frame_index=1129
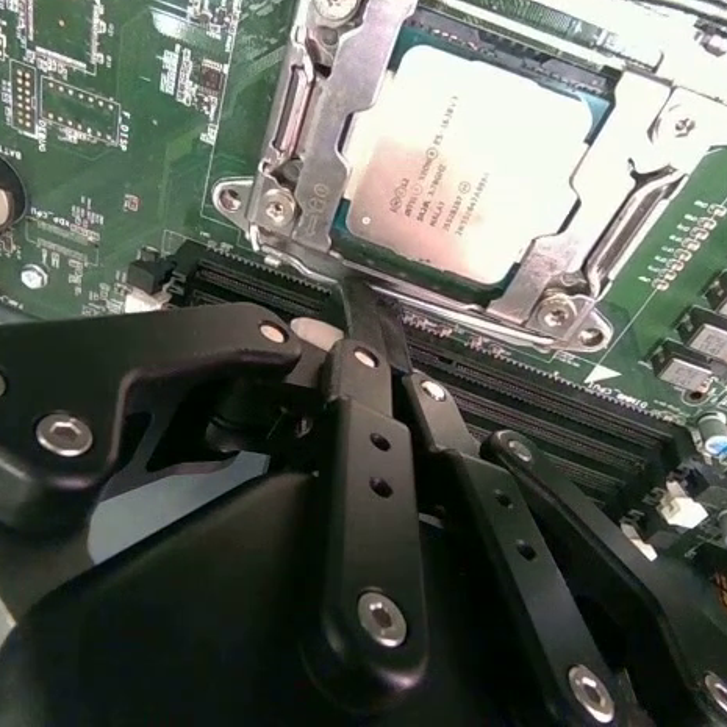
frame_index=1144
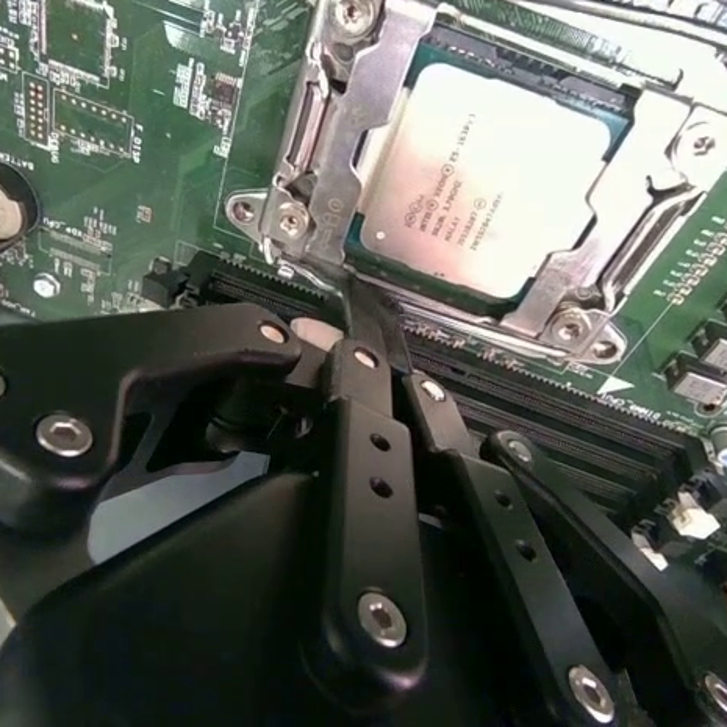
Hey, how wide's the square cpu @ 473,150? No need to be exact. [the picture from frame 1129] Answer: approx. 0.05 m
